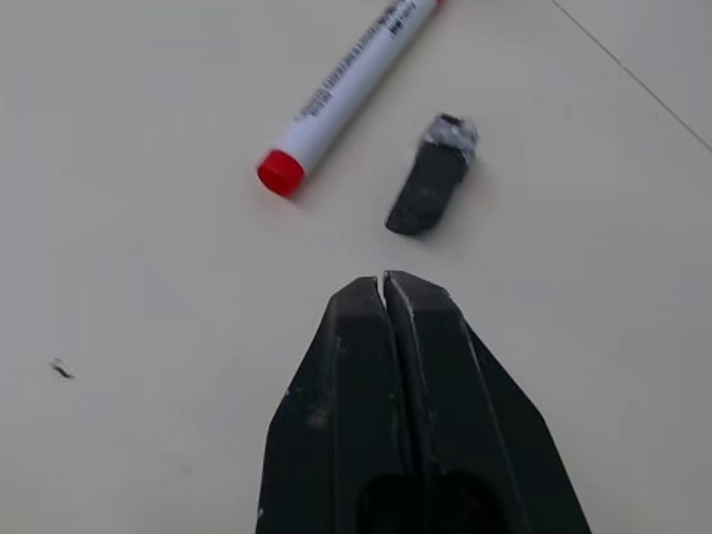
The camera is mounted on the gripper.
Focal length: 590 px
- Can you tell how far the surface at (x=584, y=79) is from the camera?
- 22.6 cm
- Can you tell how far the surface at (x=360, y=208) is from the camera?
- 18.9 cm
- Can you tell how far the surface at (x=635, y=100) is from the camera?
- 22.8 cm
